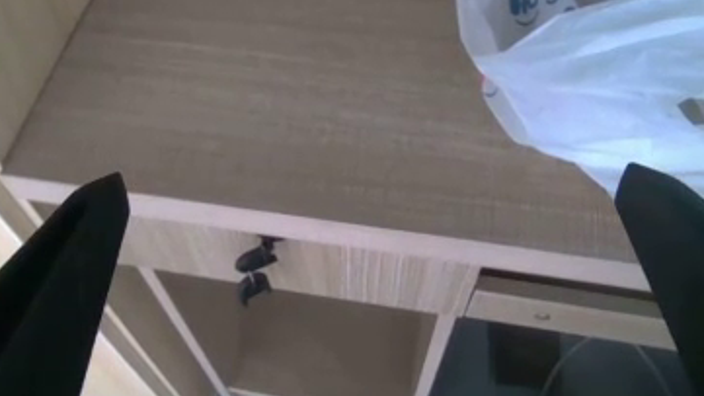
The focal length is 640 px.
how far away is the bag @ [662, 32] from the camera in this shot 29.1cm
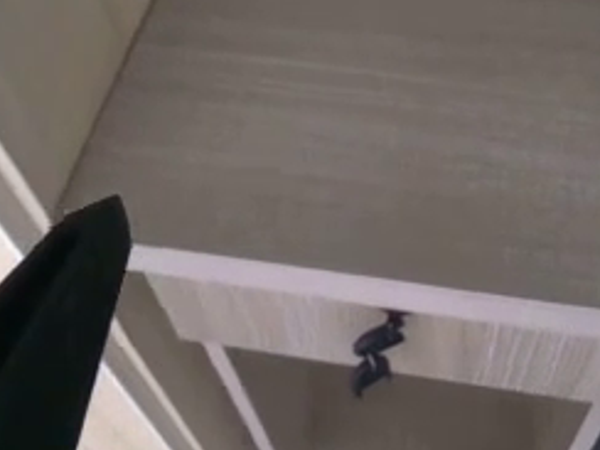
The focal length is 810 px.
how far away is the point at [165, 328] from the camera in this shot 56.2cm
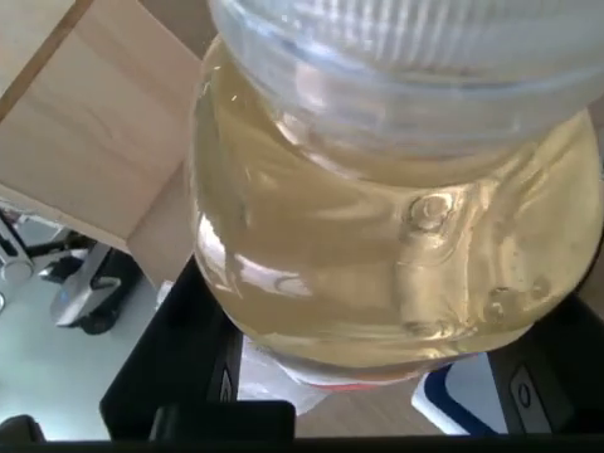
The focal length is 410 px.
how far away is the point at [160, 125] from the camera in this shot 67.5cm
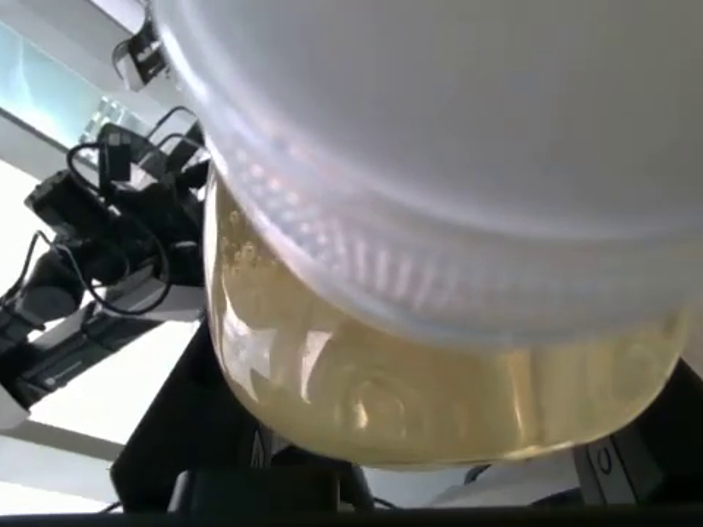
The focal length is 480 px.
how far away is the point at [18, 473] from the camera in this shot 158.4cm
